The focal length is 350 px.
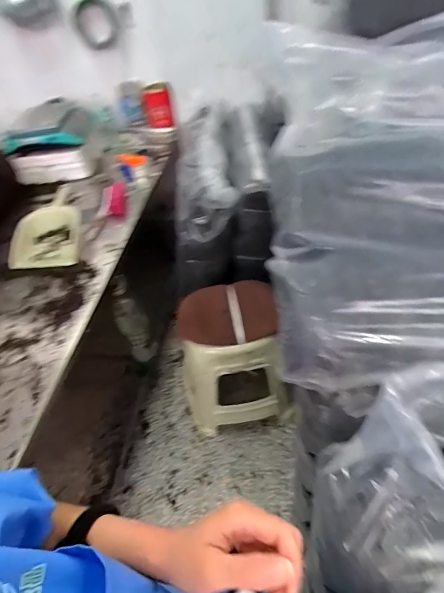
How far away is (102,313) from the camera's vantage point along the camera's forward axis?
4.375 feet

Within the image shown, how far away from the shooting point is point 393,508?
0.466 m

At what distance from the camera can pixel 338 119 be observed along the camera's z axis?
0.688m

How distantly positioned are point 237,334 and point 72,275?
62.2 centimetres

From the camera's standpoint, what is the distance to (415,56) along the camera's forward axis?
0.622 m

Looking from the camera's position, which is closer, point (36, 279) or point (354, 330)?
point (354, 330)

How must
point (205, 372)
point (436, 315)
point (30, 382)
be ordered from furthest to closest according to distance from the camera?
1. point (205, 372)
2. point (30, 382)
3. point (436, 315)

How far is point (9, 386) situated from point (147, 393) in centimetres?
86.2

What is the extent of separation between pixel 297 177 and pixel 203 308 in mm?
820

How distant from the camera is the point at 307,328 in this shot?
543mm

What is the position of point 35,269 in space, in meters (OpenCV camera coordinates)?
(-0.671, -0.098, 1.257)

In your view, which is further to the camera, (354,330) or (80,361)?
(80,361)

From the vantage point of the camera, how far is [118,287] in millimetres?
1282

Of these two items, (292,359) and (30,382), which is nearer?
(292,359)

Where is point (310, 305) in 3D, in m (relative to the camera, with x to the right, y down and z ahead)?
(0.137, 0.014, 0.540)

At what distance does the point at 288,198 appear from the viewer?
2.098 ft

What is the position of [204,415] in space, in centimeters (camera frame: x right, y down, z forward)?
(-6.8, 46.5, 137.2)

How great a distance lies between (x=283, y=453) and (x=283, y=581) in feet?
4.086

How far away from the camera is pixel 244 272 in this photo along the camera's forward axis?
1.598 metres

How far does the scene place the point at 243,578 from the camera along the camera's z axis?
0.806 ft

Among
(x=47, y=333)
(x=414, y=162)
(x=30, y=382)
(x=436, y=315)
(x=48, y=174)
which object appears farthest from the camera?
(x=48, y=174)

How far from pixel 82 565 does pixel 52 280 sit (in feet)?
3.628

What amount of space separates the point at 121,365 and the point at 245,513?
1.580 meters
